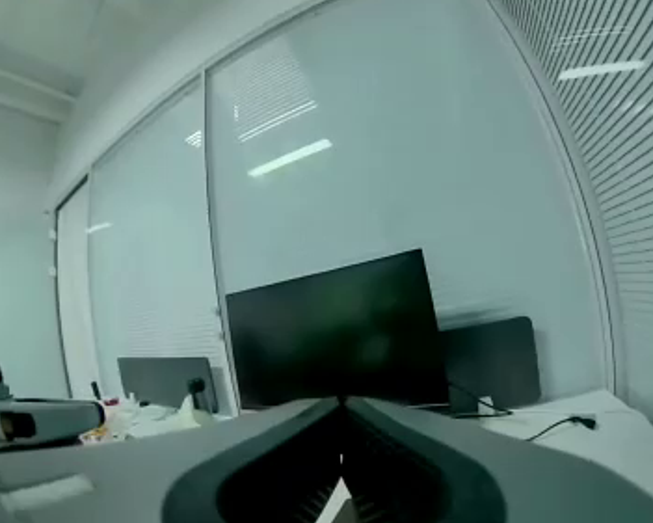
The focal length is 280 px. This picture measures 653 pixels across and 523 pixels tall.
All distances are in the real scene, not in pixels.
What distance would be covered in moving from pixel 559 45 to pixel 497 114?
0.834 feet

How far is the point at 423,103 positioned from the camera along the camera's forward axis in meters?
0.766

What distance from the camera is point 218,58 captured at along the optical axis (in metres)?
1.142

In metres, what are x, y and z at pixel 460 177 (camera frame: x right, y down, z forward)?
(0.371, -0.237, 0.717)

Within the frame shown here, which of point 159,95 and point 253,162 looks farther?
point 159,95

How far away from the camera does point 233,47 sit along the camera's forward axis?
110.6cm

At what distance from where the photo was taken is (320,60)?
3.036 ft

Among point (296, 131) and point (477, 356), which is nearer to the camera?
point (477, 356)

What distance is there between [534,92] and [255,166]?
95.5 cm

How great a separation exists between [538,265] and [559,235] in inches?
3.89

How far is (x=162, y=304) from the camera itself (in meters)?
1.205

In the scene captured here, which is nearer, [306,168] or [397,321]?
[397,321]

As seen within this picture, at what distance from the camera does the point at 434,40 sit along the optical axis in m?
0.754

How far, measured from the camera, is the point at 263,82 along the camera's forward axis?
1.032 m

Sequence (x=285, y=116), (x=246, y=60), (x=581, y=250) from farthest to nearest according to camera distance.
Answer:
(x=246, y=60)
(x=285, y=116)
(x=581, y=250)

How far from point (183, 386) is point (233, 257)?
0.598 meters

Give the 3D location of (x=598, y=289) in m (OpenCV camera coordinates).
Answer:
(0.695, 0.070, 0.536)

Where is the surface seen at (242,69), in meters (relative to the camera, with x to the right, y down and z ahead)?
(-0.379, -0.841, 1.090)

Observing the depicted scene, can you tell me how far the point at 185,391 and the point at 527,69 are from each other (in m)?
1.695

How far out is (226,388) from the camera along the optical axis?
39.89 inches

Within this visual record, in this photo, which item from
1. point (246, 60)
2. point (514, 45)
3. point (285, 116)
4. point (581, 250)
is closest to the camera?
point (581, 250)

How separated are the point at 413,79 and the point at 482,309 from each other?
73.5 cm

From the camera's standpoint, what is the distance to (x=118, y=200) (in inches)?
56.97
